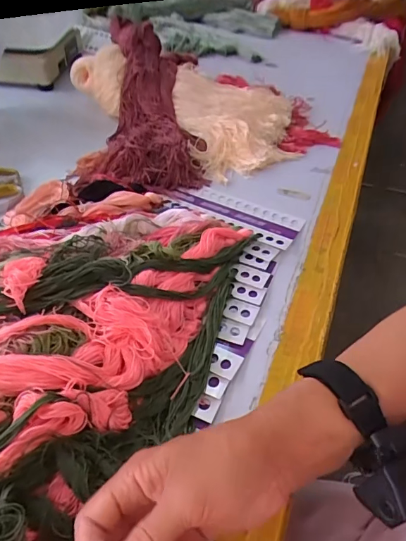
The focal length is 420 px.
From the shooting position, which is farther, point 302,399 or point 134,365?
point 134,365

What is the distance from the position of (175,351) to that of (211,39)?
1.141 m

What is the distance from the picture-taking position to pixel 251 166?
65.7cm

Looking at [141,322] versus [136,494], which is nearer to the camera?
[136,494]

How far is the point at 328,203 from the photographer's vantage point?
1.961 feet

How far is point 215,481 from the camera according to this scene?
0.240 meters

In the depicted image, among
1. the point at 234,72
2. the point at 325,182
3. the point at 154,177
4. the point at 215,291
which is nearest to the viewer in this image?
the point at 215,291

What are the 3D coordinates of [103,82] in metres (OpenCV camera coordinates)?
(-0.180, -0.340, 0.755)

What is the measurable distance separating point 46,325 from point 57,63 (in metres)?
0.754

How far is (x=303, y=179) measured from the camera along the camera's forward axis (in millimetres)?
686

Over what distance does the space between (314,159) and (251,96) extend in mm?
215

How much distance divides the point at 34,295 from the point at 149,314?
10.1 cm

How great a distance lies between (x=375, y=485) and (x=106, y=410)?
19.5 cm

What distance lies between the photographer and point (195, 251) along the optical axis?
0.474 metres

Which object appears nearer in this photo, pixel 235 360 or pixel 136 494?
pixel 136 494

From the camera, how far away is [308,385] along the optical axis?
0.298 m

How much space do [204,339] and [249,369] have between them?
5.0 centimetres

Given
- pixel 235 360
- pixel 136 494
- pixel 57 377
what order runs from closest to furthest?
pixel 136 494, pixel 57 377, pixel 235 360

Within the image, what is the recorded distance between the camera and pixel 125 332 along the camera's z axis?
14.13 inches

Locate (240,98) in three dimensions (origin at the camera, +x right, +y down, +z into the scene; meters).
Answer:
(0.072, -0.327, 0.795)

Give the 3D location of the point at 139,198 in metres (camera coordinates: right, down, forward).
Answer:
(-0.085, -0.096, 0.556)

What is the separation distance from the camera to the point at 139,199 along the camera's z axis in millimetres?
556

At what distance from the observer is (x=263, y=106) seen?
792 mm
